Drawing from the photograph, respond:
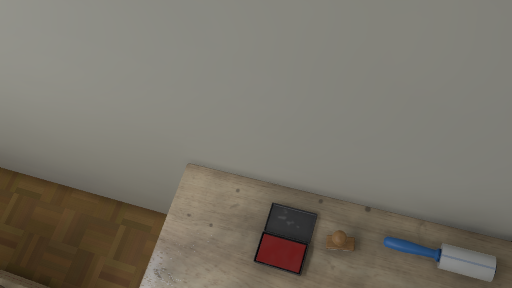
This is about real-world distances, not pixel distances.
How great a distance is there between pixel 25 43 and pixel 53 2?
0.206 m

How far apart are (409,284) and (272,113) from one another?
499 mm

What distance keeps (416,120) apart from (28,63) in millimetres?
725

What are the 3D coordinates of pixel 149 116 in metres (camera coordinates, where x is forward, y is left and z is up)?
(0.990, 0.221, 0.057)

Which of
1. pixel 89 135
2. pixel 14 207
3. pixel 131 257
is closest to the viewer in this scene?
pixel 89 135

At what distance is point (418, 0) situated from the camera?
1.481 feet

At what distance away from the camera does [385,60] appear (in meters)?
0.555

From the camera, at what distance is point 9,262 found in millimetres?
2151

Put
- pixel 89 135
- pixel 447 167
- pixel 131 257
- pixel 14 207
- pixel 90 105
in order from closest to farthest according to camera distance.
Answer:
pixel 447 167, pixel 90 105, pixel 89 135, pixel 131 257, pixel 14 207

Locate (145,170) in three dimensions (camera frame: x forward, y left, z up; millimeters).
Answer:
(1453, 336, -81)

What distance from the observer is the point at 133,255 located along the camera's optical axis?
2.052m

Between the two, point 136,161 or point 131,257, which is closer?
point 136,161

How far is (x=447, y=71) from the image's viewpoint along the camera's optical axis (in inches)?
21.18

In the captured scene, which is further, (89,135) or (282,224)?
(89,135)

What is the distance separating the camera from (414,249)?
98.9cm

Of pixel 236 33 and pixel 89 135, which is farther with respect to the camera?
pixel 89 135

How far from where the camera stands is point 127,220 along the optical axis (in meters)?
2.125

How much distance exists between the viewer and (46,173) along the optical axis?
6.897 feet

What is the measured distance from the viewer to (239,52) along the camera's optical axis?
0.641 m

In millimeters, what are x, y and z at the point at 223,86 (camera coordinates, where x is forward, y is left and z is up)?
(752, 51, 91)

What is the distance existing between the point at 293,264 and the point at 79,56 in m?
0.609

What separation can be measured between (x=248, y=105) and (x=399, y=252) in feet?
1.636

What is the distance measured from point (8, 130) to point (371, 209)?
3.833 ft
